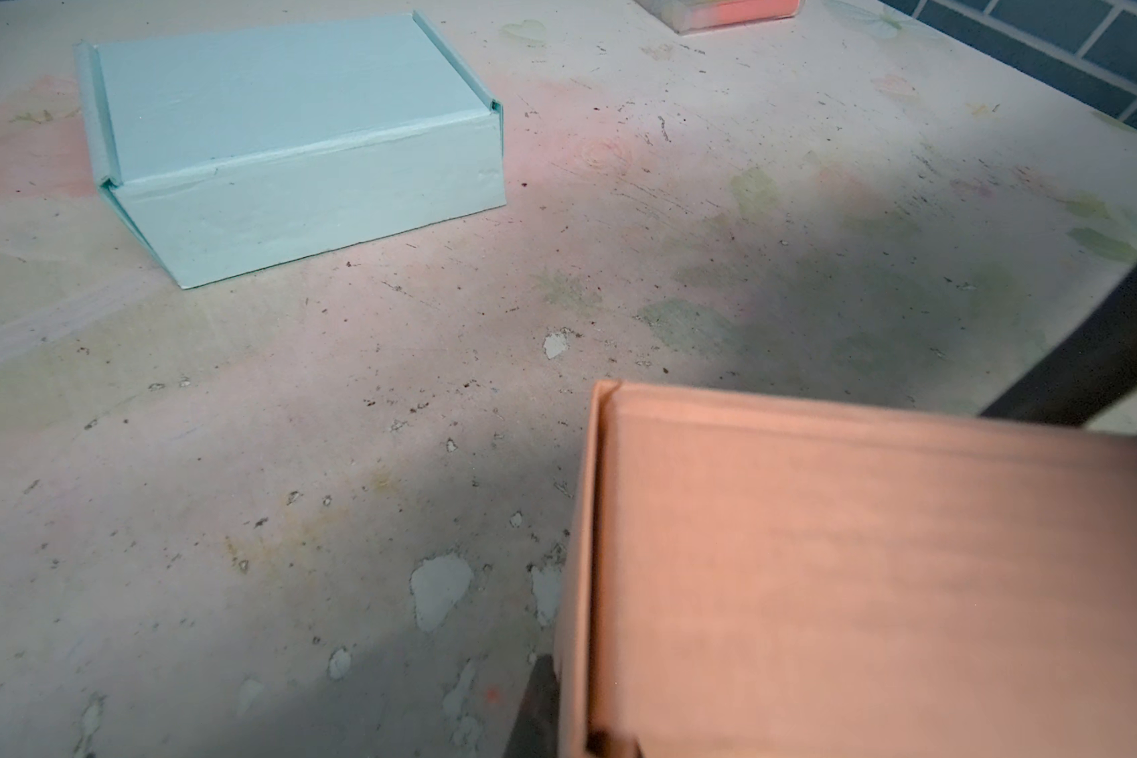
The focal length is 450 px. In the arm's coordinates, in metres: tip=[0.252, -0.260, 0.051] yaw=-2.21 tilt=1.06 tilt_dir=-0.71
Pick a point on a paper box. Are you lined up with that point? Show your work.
Paper box: at (283, 143)
Where the gripper would land if lowered straight down: (563, 675)
Offset right in the image ~ -0.110 m
Offset up in the image ~ 0.171 m
Image right, in the arm's axes = (cos(yaw), sin(yaw)) = (cos(-2.21), sin(-2.21)) = (-0.597, -0.803)
Image up, in the arm's axes = (-sin(yaw), cos(yaw)) = (0.803, -0.597)
Move = offset right * image right + offset up * image up = -0.110 * (-0.597, -0.803) + 0.171 * (0.803, -0.597) = (0.203, -0.014) m
New position = tip + move = (0.252, -0.260) + (0.203, -0.014) = (0.455, -0.274) m
Distance to move = sqrt(0.203**2 + (-0.014)**2) = 0.203 m
Lined up (within 0.02 m)? 0.203 >= 0.02, so no
